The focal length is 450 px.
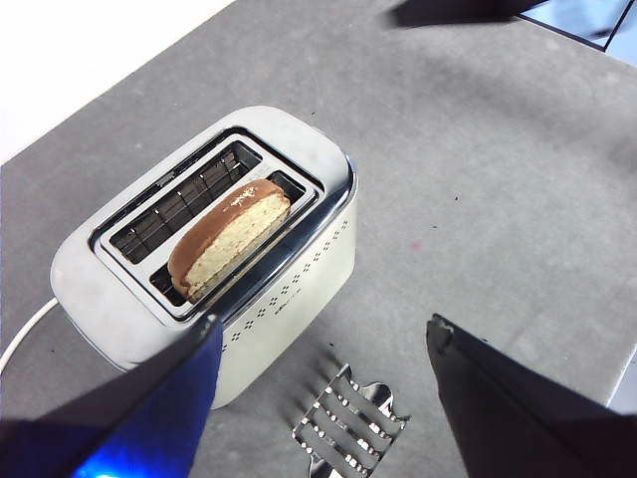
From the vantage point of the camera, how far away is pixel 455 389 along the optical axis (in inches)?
4.37

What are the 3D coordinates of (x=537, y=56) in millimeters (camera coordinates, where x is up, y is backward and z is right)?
(287, -711, 331)

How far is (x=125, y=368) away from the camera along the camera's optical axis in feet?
1.054

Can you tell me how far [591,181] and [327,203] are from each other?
1.333ft

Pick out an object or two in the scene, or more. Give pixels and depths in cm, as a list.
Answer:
- rack [350, 423]: 45.8 cm

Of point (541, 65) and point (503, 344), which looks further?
point (541, 65)

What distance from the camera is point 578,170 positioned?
60.0cm

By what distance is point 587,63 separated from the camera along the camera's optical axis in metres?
0.697

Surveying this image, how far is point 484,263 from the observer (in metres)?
0.541

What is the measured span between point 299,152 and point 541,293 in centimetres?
32.4

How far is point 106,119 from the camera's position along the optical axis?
2.209ft

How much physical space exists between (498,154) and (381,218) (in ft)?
0.625

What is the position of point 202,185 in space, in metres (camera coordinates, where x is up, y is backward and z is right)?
(0.050, -0.420, -0.115)

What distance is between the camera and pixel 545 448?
0.249 ft

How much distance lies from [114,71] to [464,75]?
1.768ft

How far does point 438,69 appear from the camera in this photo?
2.322 ft

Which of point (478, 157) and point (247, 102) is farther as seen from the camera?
point (247, 102)

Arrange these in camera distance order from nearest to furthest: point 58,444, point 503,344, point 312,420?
point 58,444 < point 312,420 < point 503,344
